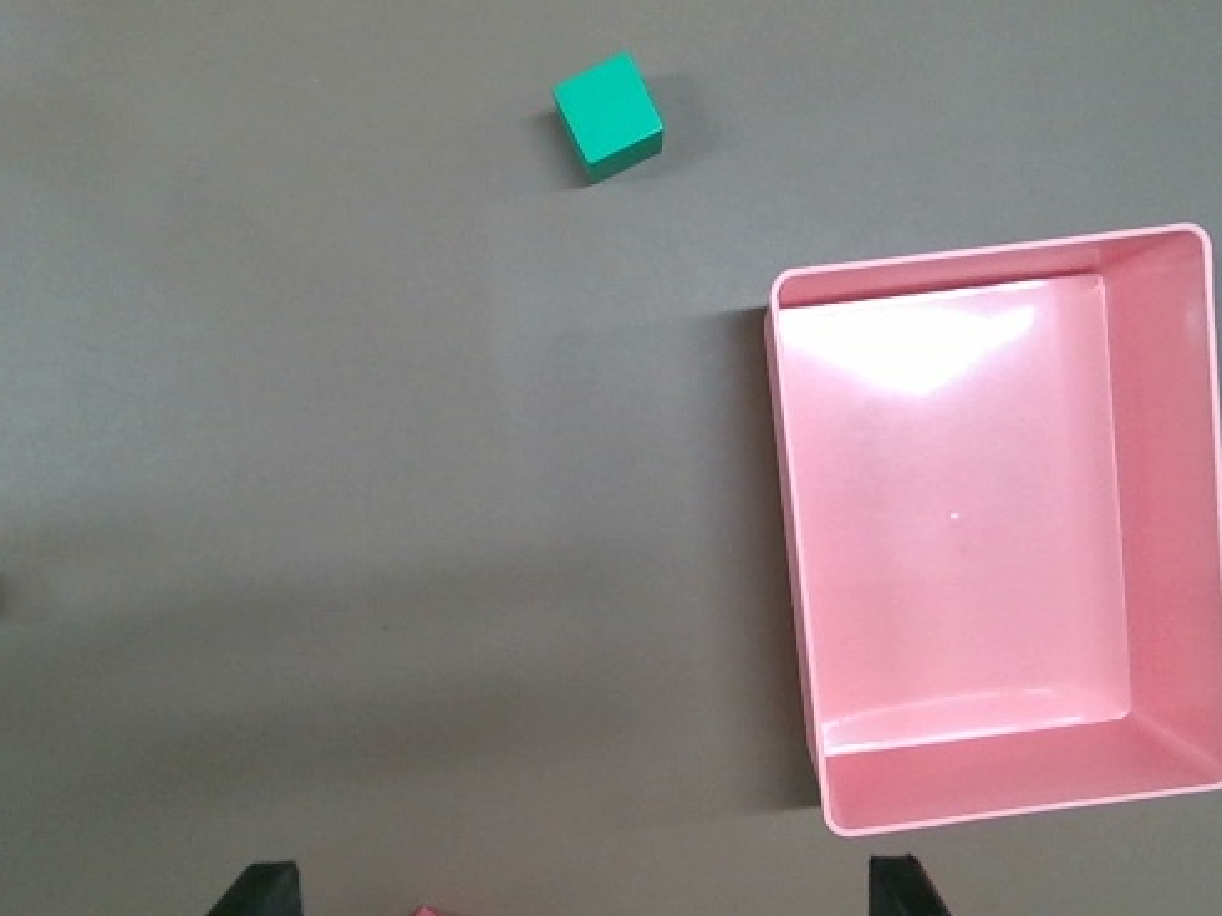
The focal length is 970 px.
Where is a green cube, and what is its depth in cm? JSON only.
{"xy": [608, 113], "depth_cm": 55.7}
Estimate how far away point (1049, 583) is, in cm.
64.3
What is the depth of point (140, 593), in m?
0.631
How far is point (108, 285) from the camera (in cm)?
60.7
